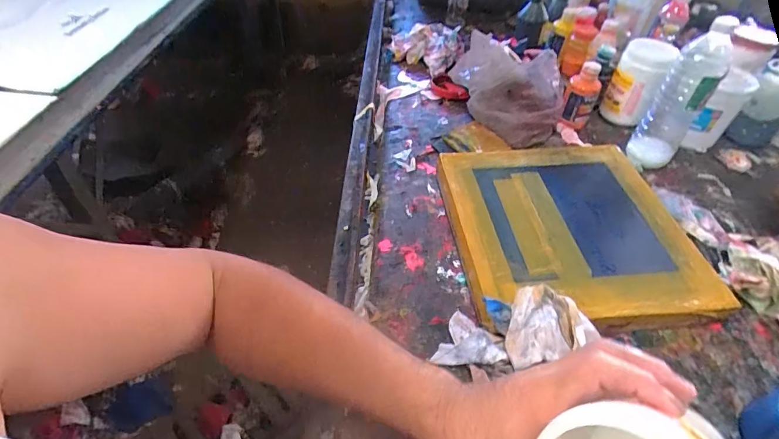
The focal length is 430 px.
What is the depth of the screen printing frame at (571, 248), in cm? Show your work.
Opposite edges: (476, 317), (740, 301)
Real size ≈ 40.0 cm
Size in pixels = √((740 - 476)² + (317 - 301)²) = 264 px
Depth = focal length × real size / size in pixels = 430 × 40.0 / 264 = 65.2 cm
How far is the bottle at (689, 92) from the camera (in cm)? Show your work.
Opposite edges: (733, 17), (636, 167)
Real size ≈ 31.1 cm
Size in pixels = √((733 - 636)² + (167 - 17)²) = 179 px
Depth = focal length × real size / size in pixels = 430 × 31.1 / 179 = 74.7 cm
